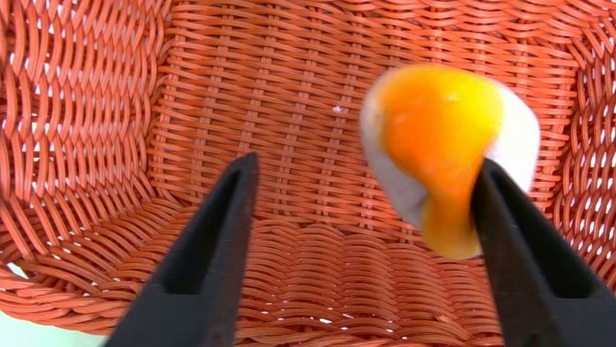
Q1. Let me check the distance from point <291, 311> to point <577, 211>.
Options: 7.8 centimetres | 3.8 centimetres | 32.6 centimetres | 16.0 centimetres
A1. 16.0 centimetres

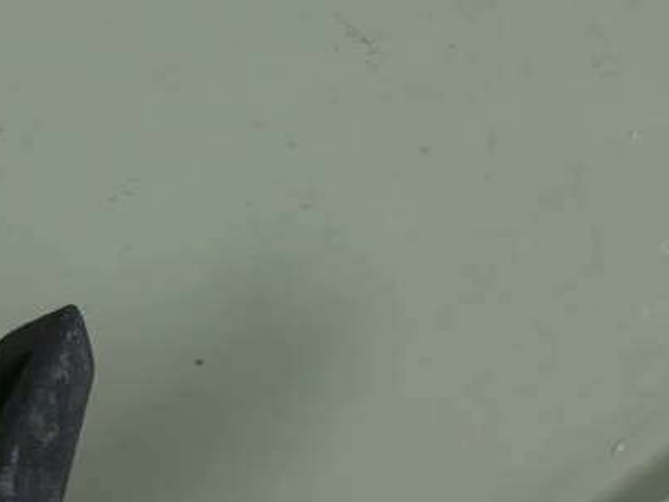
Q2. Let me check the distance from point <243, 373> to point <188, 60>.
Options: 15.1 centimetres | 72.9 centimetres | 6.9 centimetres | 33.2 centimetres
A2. 6.9 centimetres

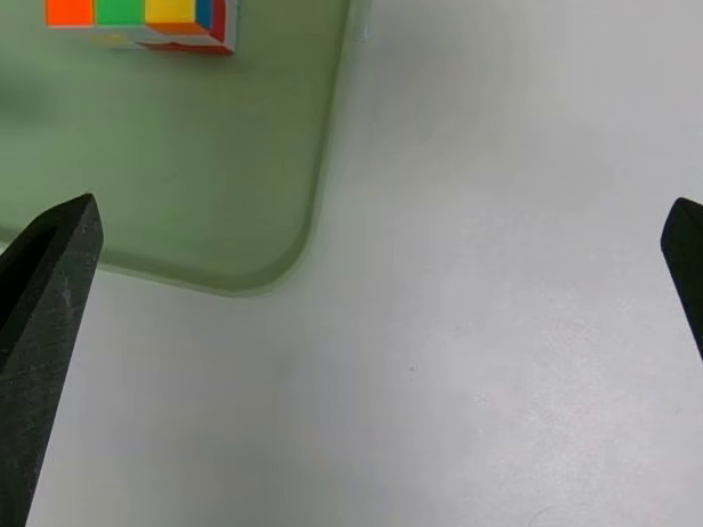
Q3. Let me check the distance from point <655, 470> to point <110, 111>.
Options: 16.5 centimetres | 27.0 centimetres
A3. 27.0 centimetres

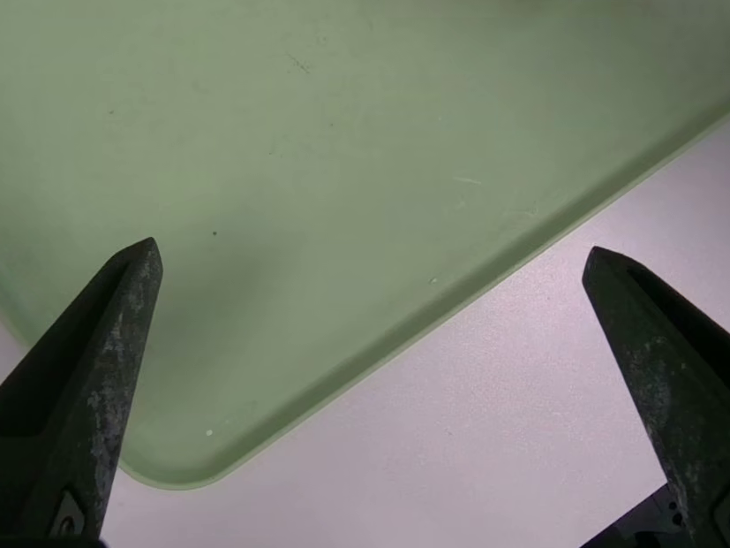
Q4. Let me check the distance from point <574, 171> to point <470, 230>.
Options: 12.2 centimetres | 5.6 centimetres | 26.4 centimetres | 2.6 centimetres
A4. 5.6 centimetres

